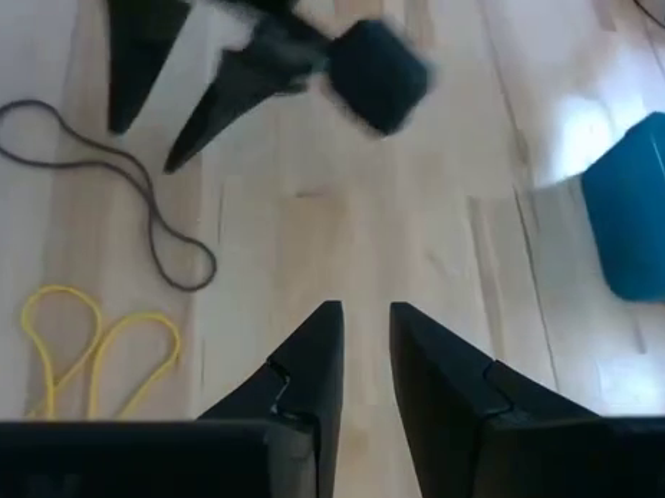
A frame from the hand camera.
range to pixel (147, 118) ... 26.8 centimetres.
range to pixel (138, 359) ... 22.3 centimetres.
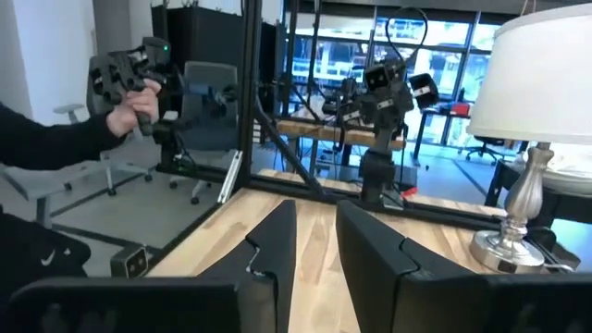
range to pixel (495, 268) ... 59.2 centimetres.
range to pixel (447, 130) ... 451.1 centimetres.
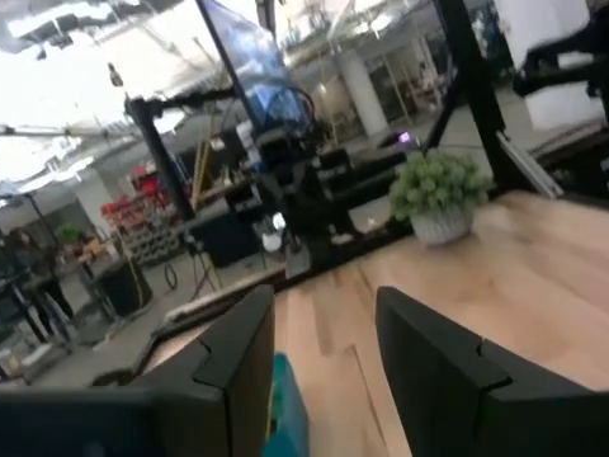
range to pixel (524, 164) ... 63.2 centimetres.
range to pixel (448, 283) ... 40.8 centimetres.
